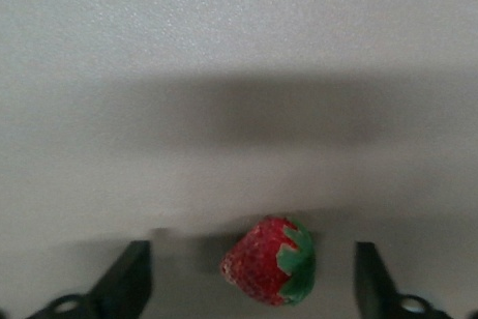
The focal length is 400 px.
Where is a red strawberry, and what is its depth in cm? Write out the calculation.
Pixel: (271, 262)
Opposite edges: (246, 294), (308, 232)
Size in pixels = √((308 - 246)² + (294 - 232)²) = 88 px
Actual size ≈ 3.0 cm
Depth = focal length · actual size / size in pixels = 400 · 3.0 / 88 = 13.6 cm
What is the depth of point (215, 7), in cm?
14.7
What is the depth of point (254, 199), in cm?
15.8
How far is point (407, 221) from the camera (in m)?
0.16
